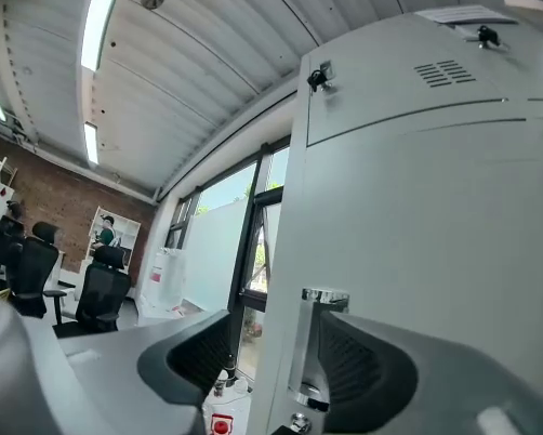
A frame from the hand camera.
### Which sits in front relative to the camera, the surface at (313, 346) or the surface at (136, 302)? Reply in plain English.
The surface at (313, 346) is closer to the camera.

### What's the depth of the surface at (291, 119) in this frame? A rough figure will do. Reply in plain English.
1.4 meters, roughly.

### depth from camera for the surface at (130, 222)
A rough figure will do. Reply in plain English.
About 3.5 meters.

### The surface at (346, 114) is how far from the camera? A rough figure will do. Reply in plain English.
About 0.2 meters.

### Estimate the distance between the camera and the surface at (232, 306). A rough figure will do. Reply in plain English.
The depth is 1.1 meters.

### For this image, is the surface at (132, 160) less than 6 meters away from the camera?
Yes

